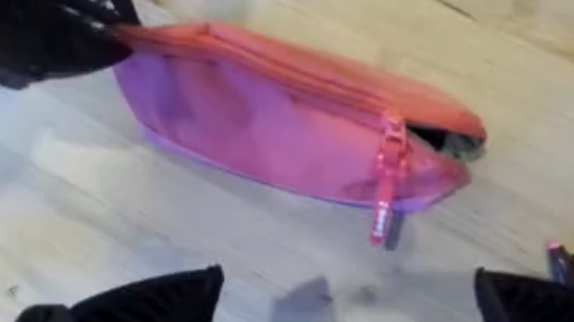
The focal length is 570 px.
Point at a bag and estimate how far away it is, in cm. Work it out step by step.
Position in the image: (330, 129)
Opposite edges: (117, 35), (454, 188)
Span in the image = sqrt((454 - 117)^2 + (188 - 35)^2) = 370 px
True span: about 19.8 cm
Depth = focal length * true span / span in the image = 570 * 19.8 / 370 = 30.5 cm
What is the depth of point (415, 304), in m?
0.366
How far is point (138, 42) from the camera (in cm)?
29.3
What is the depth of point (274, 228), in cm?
37.7
